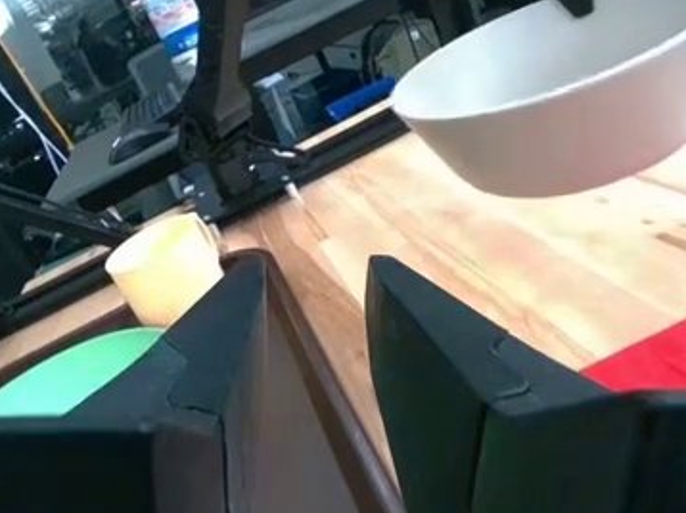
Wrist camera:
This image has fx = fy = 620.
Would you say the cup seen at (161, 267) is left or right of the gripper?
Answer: Left
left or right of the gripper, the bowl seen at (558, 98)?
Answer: Right
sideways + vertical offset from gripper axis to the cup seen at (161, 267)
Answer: 87 mm left, then 194 mm down
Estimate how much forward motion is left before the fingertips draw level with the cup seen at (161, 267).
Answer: 353 mm
